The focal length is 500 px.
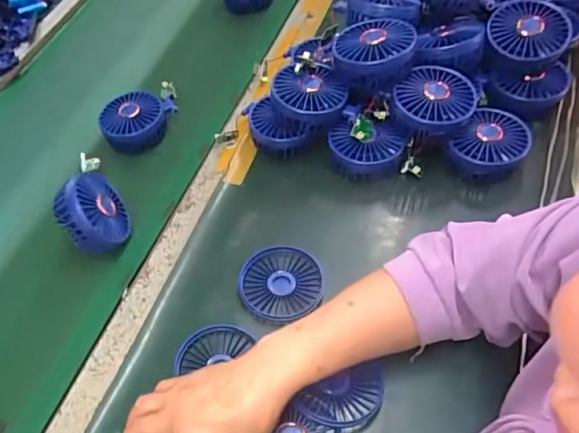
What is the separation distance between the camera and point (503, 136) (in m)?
0.587

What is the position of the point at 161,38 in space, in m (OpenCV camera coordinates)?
(-0.281, -0.389, 1.105)

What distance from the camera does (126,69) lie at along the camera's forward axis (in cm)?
106.8

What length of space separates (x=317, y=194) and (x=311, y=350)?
0.248m

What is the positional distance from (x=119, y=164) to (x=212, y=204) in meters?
0.158

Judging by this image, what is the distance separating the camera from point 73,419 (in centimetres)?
43.7

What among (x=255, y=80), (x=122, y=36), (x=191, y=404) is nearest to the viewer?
(x=191, y=404)

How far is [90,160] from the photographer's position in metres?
0.604

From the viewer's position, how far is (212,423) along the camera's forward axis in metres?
0.372

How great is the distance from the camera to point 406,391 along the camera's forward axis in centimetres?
44.8

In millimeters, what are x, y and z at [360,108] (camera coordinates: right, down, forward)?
(81, -126, 614)

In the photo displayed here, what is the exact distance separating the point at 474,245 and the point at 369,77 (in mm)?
237

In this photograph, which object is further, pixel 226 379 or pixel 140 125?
pixel 140 125

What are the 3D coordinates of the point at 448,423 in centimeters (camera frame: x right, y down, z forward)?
(13.6, 17.8, 43.4)

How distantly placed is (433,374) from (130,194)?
1.415ft

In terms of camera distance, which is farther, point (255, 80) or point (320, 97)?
point (255, 80)

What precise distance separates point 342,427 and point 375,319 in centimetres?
10.0

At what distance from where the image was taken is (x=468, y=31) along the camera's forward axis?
2.023 ft

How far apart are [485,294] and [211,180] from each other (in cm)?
34.7

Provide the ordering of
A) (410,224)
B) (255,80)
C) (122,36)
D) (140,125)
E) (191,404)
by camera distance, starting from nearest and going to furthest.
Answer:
(191,404) < (410,224) < (140,125) < (255,80) < (122,36)

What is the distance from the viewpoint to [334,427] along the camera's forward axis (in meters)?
0.427

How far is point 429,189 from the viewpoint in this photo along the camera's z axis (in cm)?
60.8

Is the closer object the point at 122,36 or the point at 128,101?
the point at 128,101
